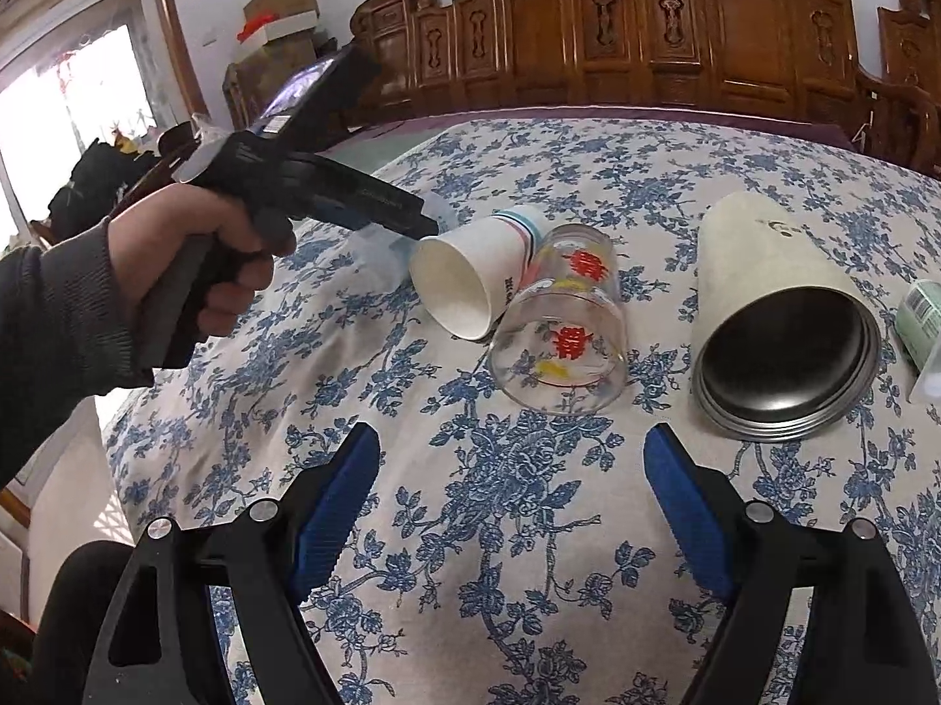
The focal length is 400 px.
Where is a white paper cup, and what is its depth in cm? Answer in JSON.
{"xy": [468, 270], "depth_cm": 22.9}
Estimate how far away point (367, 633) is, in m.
0.13
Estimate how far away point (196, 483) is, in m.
0.20
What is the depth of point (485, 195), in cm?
42.8
